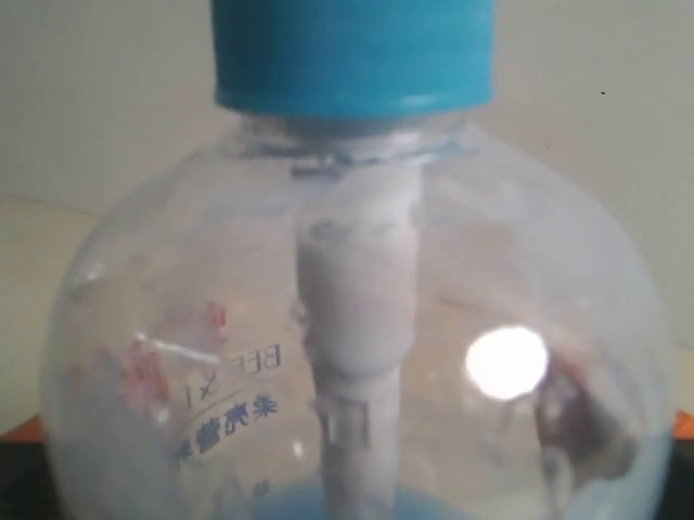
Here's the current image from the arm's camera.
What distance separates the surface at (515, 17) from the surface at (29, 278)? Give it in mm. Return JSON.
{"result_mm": 464}
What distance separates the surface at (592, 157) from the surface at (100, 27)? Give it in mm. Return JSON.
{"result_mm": 469}
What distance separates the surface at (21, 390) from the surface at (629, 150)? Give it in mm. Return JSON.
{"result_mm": 423}
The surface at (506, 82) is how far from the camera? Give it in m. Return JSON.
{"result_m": 0.376}
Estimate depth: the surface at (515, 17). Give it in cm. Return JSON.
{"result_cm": 35.9}
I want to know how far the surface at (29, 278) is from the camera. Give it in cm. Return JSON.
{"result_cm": 49.6}
